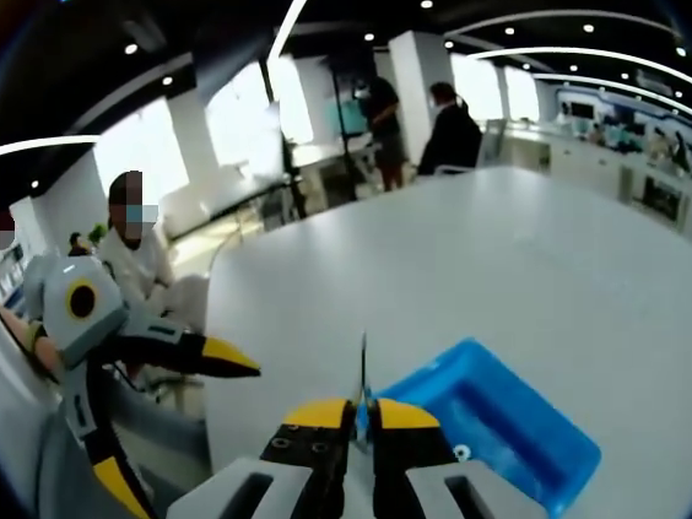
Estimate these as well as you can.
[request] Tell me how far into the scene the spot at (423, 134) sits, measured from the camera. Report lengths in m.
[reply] 3.44
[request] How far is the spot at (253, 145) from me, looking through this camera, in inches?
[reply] 35
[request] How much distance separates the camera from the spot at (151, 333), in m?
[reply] 0.16
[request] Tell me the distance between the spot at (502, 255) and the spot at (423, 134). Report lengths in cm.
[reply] 367
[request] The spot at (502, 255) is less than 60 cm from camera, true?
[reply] yes
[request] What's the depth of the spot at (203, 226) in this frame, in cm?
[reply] 376
